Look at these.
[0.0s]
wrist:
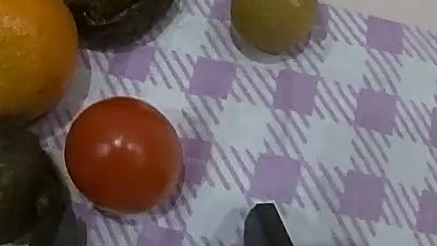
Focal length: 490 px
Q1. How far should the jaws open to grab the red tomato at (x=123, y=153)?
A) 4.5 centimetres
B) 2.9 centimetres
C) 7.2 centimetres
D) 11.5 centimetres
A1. B)

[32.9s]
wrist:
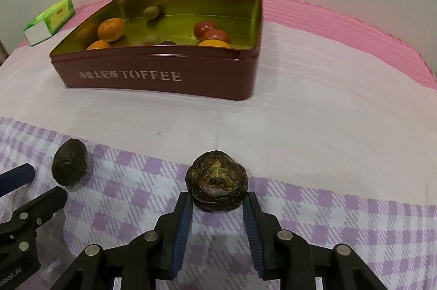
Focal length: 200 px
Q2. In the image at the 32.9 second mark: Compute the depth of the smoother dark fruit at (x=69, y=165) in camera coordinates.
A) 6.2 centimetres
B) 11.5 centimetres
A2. B)

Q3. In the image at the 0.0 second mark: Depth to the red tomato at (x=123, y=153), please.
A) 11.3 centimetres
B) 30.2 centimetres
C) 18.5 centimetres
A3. A)

